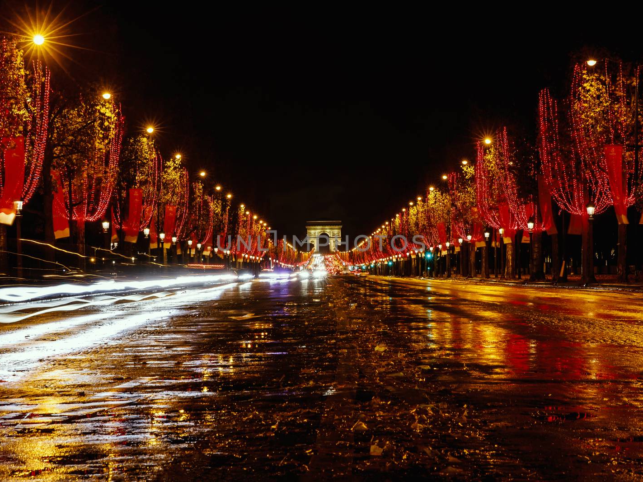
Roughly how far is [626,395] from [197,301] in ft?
79.0

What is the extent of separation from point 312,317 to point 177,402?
12013 millimetres

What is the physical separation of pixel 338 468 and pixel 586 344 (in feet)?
28.1

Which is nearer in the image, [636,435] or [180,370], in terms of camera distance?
[636,435]

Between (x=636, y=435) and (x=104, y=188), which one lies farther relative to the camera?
(x=104, y=188)

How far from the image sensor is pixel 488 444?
5741mm

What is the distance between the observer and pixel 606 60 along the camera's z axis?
43.9m

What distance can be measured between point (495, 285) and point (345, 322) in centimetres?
4256

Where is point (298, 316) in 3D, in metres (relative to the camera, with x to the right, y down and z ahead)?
(-0.58, 1.91, 20.03)

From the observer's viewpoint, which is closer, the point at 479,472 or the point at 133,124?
the point at 479,472

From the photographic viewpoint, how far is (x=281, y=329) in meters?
16.3

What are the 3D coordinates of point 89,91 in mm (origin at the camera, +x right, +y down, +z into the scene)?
(-12229, -7865, 41938)

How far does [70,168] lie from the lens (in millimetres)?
42653

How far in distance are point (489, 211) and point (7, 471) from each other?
6637 cm

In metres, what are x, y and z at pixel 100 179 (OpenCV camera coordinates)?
(-12.73, -3.54, 45.81)

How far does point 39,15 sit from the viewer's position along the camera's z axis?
36561mm

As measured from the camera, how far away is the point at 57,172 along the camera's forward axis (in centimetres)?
4368

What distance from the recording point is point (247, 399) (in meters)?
7.76

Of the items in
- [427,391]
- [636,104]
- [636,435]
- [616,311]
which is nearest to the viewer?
[636,435]

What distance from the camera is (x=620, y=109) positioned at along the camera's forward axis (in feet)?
143

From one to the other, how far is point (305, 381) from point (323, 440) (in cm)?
301

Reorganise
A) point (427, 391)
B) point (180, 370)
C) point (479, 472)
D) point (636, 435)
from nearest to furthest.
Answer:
point (479, 472) < point (636, 435) < point (427, 391) < point (180, 370)

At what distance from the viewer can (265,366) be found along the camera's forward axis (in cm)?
1025
